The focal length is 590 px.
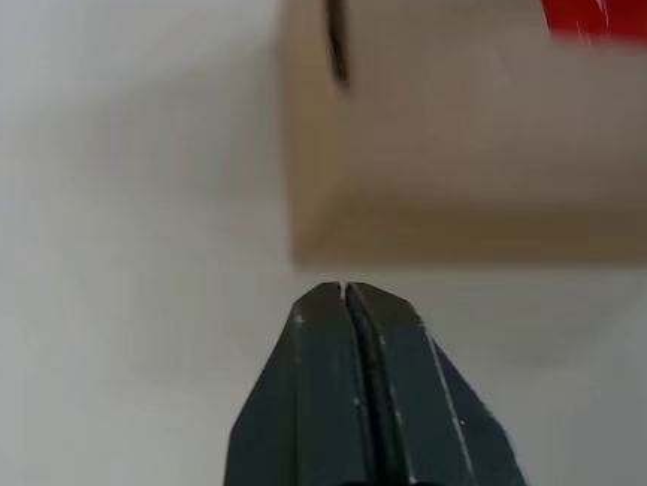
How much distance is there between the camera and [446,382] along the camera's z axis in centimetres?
6.7

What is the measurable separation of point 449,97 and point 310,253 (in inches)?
2.26

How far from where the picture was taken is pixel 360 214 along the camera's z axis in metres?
0.143

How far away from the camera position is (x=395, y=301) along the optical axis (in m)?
0.080

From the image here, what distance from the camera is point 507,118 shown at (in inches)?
5.53

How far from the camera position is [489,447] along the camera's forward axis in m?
0.061

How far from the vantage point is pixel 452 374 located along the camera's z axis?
0.226 ft

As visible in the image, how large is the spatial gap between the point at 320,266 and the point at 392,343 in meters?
0.107

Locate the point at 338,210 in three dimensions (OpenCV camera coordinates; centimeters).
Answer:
(0.3, -0.8, 14.0)

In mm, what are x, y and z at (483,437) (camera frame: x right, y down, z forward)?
(17, 20, 62)

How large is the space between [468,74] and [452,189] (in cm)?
3.0

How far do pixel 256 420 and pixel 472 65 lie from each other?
11.0 centimetres

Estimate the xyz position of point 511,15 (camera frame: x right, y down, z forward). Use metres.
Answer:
(0.047, -0.057, 0.150)

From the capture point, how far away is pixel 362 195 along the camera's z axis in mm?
133

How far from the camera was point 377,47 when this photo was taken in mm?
141

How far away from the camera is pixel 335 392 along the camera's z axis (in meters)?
0.064

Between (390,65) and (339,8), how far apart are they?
21mm
